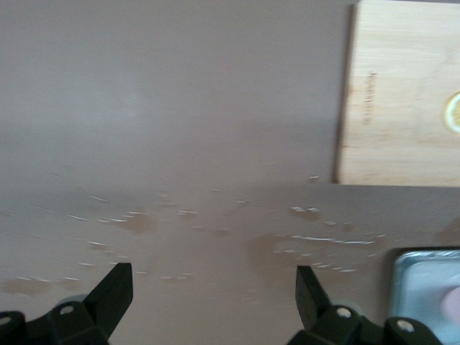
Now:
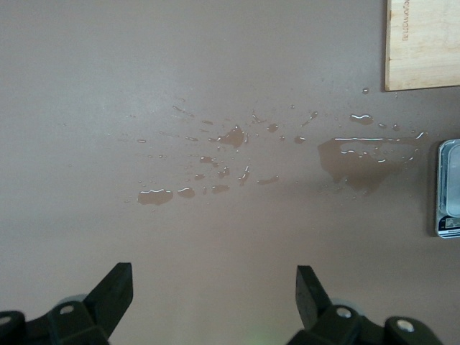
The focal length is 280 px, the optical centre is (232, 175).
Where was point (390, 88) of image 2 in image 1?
[343, 181]
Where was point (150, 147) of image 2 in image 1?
[20, 223]
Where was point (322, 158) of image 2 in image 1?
[249, 257]
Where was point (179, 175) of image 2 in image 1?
[59, 260]
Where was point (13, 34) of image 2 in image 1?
out of view
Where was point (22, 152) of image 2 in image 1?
out of view
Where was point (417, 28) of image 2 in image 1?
[381, 111]
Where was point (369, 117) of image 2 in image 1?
[315, 211]
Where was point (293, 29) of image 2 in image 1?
[222, 92]
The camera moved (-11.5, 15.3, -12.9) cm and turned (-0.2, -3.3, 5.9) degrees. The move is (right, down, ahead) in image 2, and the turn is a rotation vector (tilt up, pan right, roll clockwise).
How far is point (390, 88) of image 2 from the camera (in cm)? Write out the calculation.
In image 1: (343, 181)
Lens distortion: small
Corrected for the turn = (343, 181) rotated by (0.2, 3.3, -5.9) degrees = (362, 168)
Shift in y = 168 - 88 = 80 px
Pixels from centre = 168 - 175 = -7 px
Depth = (focal length * move down - pixels from centre * move ahead) / shift = (280 * 15.3 - (-7) * (-12.9)) / 80 = (4284 - 90.3) / 80 = 4193.7 / 80 = 52.4 cm
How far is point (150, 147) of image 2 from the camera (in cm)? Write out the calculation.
In image 1: (20, 223)
Lens distortion: small
Corrected for the turn = (20, 223) rotated by (0.2, 3.3, -5.9) degrees = (50, 240)
Shift in x = 50 - 150 = -100 px
Pixels from centre = 50 - 232 = -182 px
Depth = (focal length * move right - pixels from centre * move ahead) / shift = (280 * (-11.5) - (-182) * (-12.9)) / (-100) = (-3220 - 2347.8) / (-100) = -5567.8 / (-100) = 55.7 cm
